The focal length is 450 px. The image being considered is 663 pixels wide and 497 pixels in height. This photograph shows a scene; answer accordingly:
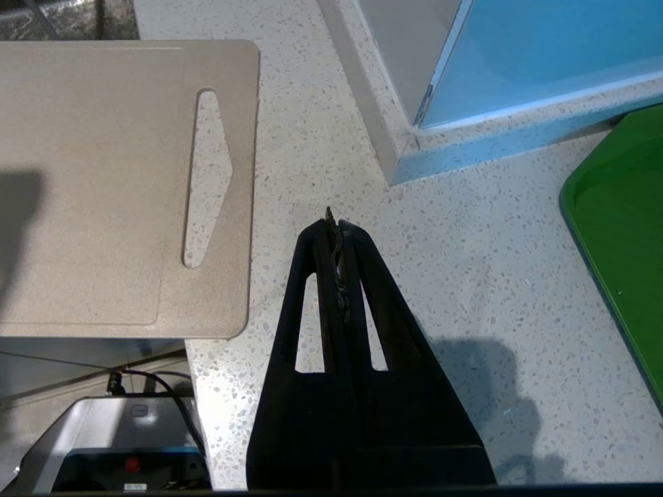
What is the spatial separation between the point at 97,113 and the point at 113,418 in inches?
29.08

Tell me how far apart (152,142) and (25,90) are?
0.411 ft

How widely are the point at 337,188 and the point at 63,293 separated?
21.2 centimetres

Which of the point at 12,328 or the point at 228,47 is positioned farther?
the point at 228,47

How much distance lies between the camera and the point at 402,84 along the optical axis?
30.1cm

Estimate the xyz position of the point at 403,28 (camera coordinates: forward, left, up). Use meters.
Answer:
(0.272, -0.043, 0.132)

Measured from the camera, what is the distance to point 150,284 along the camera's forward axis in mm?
305

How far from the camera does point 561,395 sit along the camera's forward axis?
297 millimetres

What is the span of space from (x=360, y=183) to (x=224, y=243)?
4.47 inches

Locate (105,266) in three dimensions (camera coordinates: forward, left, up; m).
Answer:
(0.306, 0.163, -0.013)

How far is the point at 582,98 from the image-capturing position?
1.073 ft

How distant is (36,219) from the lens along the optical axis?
31.4 cm

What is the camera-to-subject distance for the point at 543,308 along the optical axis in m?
0.319

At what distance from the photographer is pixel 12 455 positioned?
3.239 feet

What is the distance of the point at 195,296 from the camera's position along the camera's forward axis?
30.4cm

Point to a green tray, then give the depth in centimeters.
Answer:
(657,262), 33.6 centimeters

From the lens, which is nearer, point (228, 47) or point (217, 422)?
point (217, 422)
